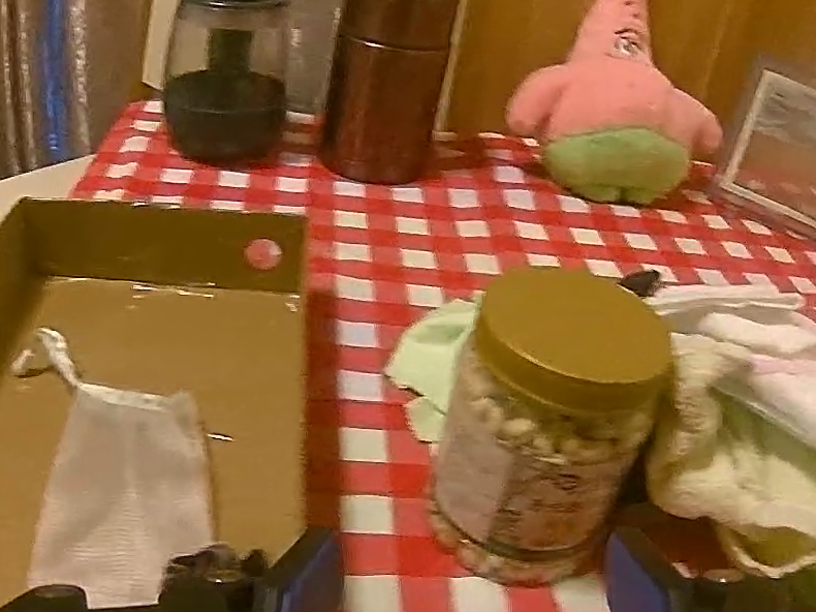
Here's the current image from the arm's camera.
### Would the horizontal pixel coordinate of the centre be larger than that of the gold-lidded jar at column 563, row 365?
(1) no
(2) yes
1

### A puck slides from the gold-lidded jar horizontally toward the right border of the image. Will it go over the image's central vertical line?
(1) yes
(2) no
2

